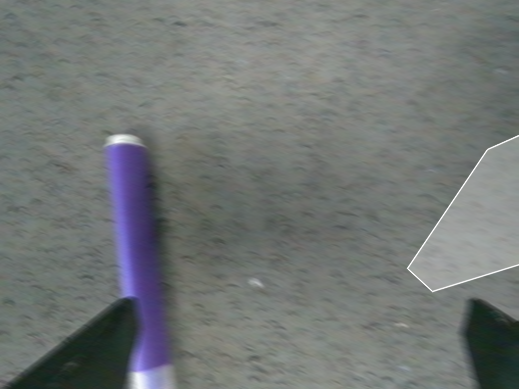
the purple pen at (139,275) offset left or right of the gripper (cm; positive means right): -5.8
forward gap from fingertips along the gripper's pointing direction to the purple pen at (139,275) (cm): 5.7
